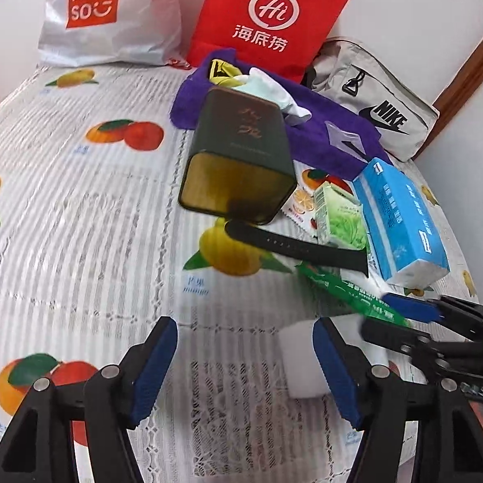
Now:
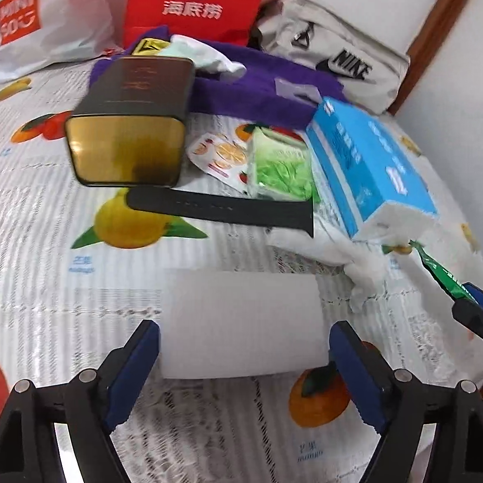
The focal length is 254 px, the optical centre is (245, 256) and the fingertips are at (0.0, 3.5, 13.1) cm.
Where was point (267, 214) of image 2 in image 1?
[335, 258]
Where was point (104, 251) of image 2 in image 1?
[214, 275]
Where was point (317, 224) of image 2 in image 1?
[368, 269]
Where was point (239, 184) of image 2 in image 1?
[311, 229]
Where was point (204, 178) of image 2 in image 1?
[285, 220]
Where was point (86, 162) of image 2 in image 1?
[197, 192]
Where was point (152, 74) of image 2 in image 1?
[259, 121]
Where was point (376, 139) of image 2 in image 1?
[412, 201]
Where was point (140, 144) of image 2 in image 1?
[252, 189]
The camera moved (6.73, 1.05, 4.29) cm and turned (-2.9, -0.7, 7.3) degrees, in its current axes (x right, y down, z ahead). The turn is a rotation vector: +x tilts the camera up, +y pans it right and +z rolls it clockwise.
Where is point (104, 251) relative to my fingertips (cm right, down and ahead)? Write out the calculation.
Same point in image 1: (214, 275)
Lens distortion: too large to triangulate
Depth by eye ≈ 13.8 cm
Right of the camera ≈ -8.6 cm
Down from the camera ≈ -0.3 cm
Offset = (right, down, depth) - fingertips = (-8.6, -0.3, 13.8) - (0.0, 3.5, 13.1) = (-8.6, -3.8, 0.7) cm
Is that point where the fingertips would close? no
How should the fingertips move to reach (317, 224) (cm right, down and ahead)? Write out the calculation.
Same point in image 1: (368, 269)
Lens distortion: too large to triangulate
Depth by eye ≈ 18.1 cm
Right of the camera ≈ 5.3 cm
Down from the camera ≈ -2.3 cm
Offset = (right, down, depth) - fingertips = (5.3, -2.3, 18.1) - (0.0, 3.5, 13.1) = (5.3, -5.8, 5.0) cm
Is that point where the fingertips would close? no
